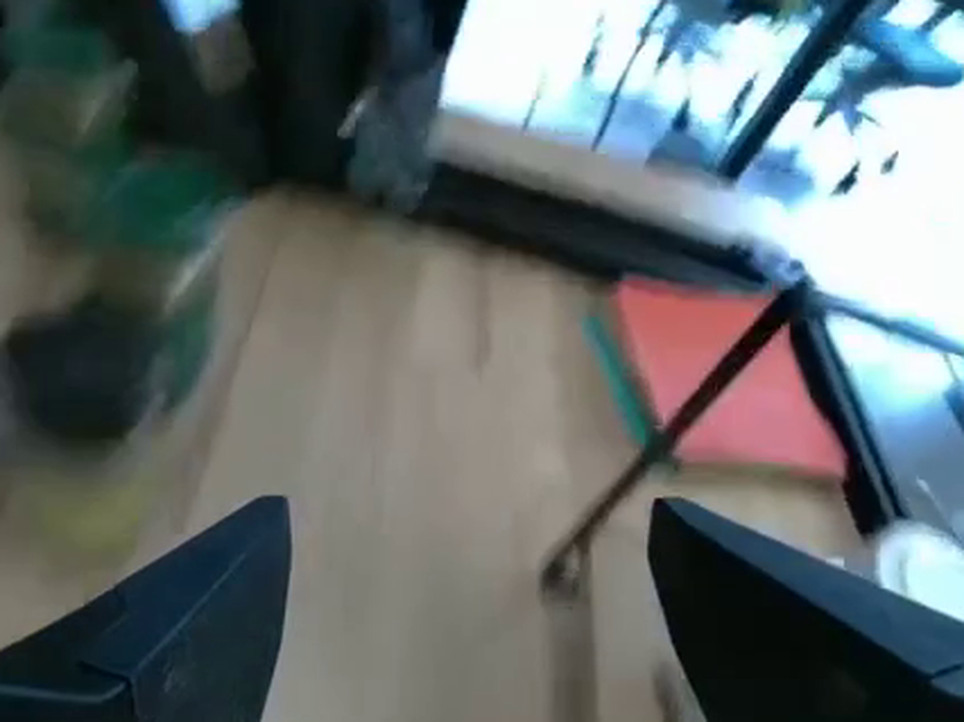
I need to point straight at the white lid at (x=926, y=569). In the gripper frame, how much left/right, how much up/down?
right by 0.127 meters; down by 0.052 meters
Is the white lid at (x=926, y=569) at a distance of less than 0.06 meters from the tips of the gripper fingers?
no
